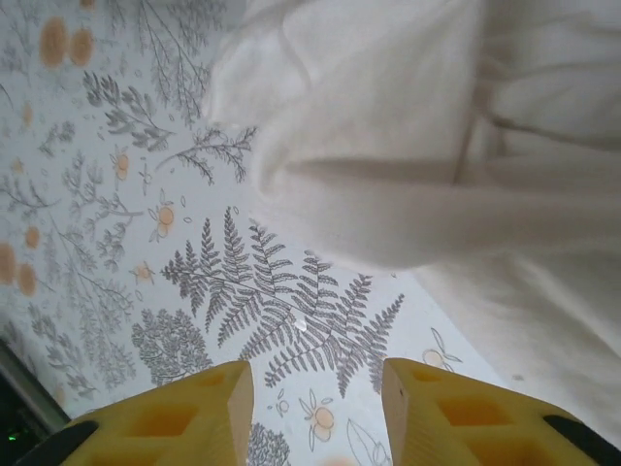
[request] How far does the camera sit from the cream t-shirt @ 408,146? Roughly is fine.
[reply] 16 cm.
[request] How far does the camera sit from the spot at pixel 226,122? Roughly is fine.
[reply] 22 cm.
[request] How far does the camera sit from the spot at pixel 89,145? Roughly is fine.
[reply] 28 cm.
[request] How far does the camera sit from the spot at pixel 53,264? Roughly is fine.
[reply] 31 cm.
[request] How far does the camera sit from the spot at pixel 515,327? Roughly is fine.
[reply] 15 cm.
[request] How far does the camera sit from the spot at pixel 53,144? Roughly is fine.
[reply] 31 cm.
